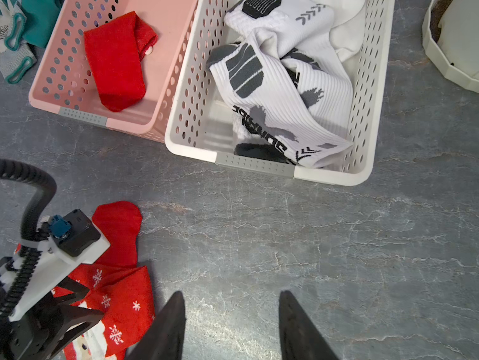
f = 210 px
the plain red sock located at <118, 229> left or right of hand: left
depth of the plain red sock located at <118, 229>: 0.321 m
